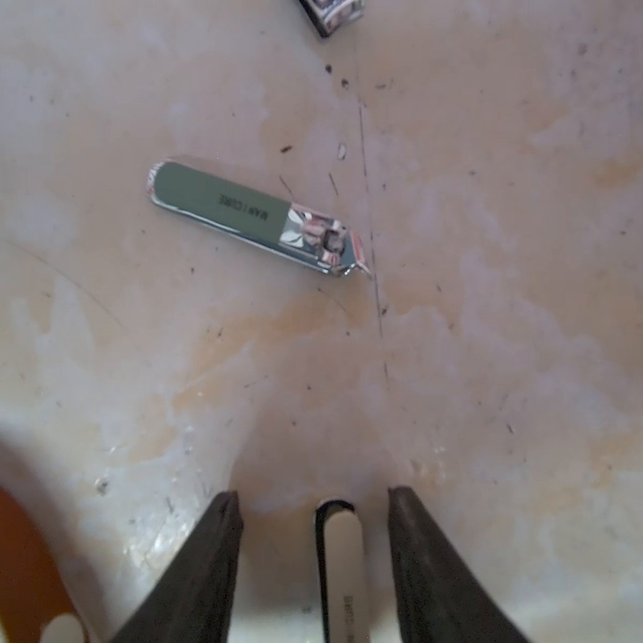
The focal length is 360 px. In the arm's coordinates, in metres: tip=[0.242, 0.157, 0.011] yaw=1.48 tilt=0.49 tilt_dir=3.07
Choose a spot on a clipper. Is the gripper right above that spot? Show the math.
Clipper: at (339, 555)
Going straight down, the gripper lands at: (311, 510)
Gap right in the image ≈ 0.007 m
Gap up in the image ≈ -0.011 m
Image right, in the arm's axes = (cos(yaw), sin(yaw)) = (cos(1.48), sin(1.48)) = (0.091, 0.996)
Image up, in the arm's axes = (-sin(yaw), cos(yaw)) = (-0.996, 0.091)
Move = gap right · image right + gap up · image up = 0.007 · (0.091, 0.996) + (-0.011) · (-0.996, 0.091) = (0.012, 0.006) m
Goal = tip + move = (0.242, 0.157) + (0.012, 0.006) = (0.254, 0.163) m
Distance to move = √(0.012² + 0.006²) = 0.013 m
Lined up (within 0.02 m)? 0.013 < 0.02, so yes
